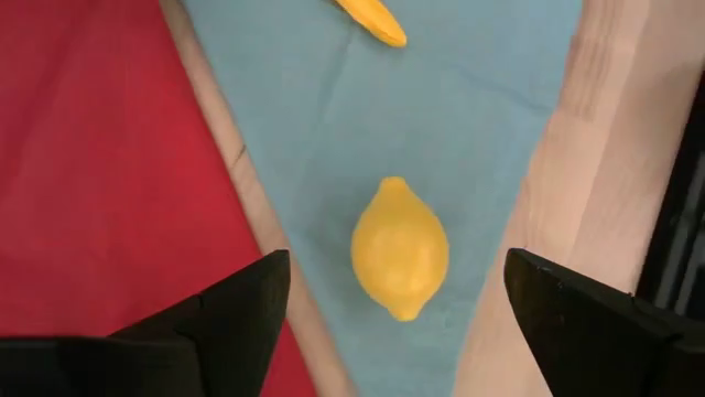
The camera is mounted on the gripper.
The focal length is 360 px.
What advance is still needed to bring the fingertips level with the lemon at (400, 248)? 37 mm.
